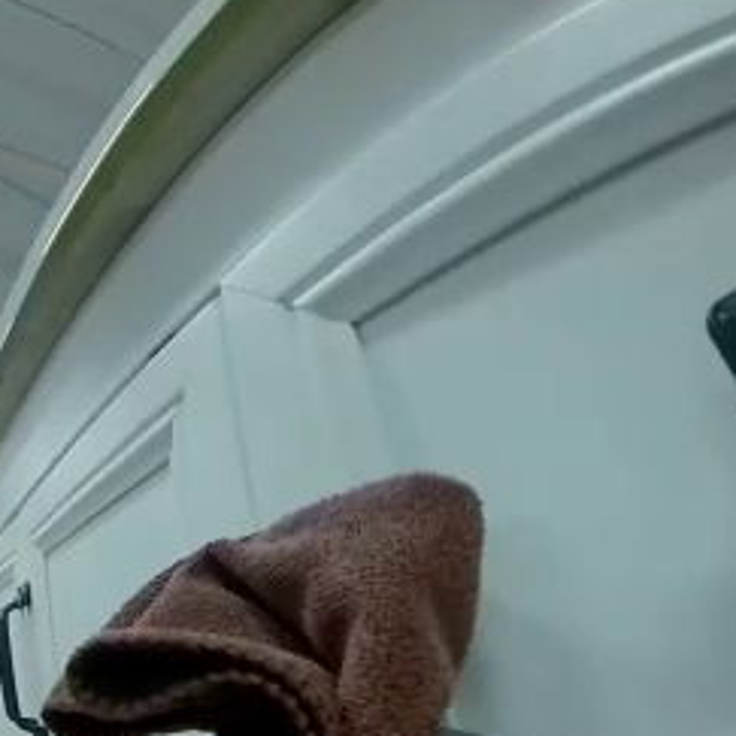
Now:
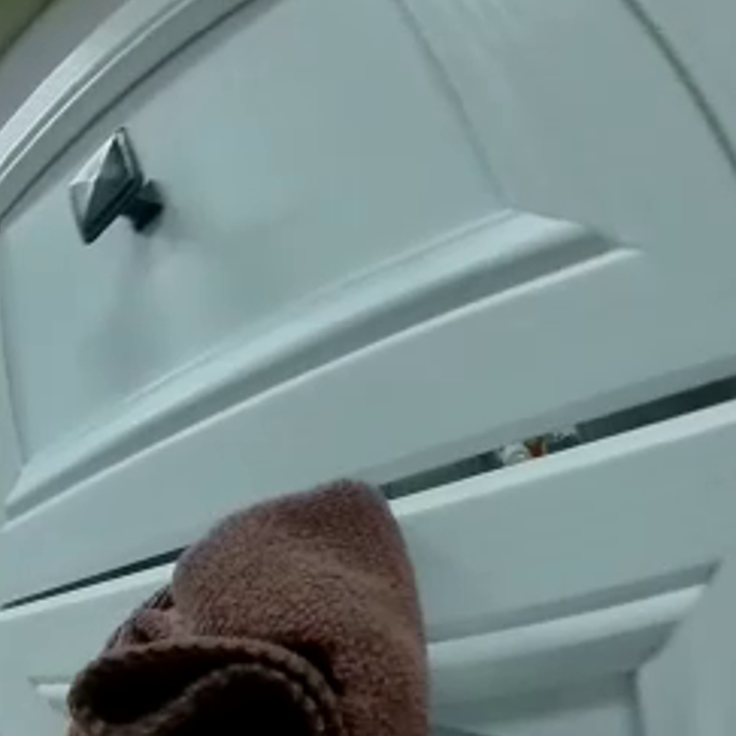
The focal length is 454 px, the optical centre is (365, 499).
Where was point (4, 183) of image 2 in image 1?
[376, 261]
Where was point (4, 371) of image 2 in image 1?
hidden
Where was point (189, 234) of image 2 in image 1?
out of view
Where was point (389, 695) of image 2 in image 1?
on the gripper
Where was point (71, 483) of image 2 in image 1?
out of view
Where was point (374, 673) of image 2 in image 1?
on the gripper
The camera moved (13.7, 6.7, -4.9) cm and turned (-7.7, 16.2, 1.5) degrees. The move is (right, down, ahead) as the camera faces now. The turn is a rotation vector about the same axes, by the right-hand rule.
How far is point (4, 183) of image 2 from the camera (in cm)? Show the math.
Match in image 1: (376, 261)
Lens distortion: too large to triangulate
Depth ≈ 15.3 cm
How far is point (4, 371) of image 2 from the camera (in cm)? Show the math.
Match in image 1: hidden, so can't triangulate
Depth ≈ 16.0 cm
